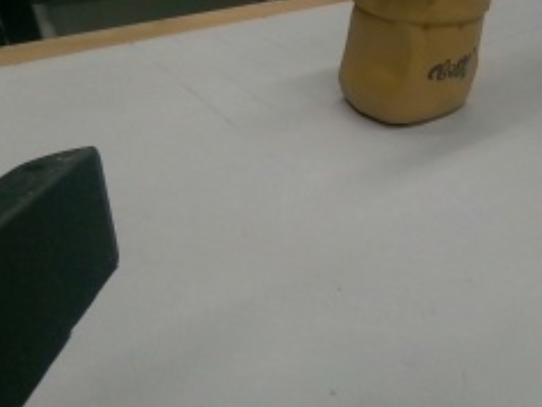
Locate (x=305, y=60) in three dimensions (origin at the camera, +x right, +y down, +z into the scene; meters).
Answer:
(0.026, -0.106, 0.367)

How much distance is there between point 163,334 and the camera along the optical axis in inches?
6.85

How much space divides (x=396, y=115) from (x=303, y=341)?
0.157 meters

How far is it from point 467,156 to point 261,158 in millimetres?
110

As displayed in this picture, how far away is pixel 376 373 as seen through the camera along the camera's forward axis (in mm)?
157

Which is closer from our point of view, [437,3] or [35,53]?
[437,3]

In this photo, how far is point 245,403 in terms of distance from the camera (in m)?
0.152

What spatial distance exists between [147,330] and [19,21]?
5.253 ft

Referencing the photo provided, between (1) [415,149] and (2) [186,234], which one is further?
(1) [415,149]

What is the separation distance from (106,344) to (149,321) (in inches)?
0.60

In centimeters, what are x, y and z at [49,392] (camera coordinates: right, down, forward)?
(-6.6, 5.7, 15.9)

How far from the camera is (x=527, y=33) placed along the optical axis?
0.412 meters

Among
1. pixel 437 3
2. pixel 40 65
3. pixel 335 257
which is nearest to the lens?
pixel 335 257

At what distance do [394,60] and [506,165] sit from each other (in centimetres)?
8.2

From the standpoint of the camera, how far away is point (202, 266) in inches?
7.83

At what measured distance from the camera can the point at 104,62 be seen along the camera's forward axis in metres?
0.367

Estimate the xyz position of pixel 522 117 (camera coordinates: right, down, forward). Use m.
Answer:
(0.156, -0.053, 0.291)

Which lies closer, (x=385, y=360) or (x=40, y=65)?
(x=385, y=360)

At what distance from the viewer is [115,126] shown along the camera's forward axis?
0.291 metres

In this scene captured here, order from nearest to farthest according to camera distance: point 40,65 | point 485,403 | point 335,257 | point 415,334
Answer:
point 485,403 < point 415,334 < point 335,257 < point 40,65

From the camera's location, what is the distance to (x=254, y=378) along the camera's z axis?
0.520 ft

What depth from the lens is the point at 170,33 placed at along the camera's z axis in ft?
1.388

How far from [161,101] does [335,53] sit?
0.142 metres
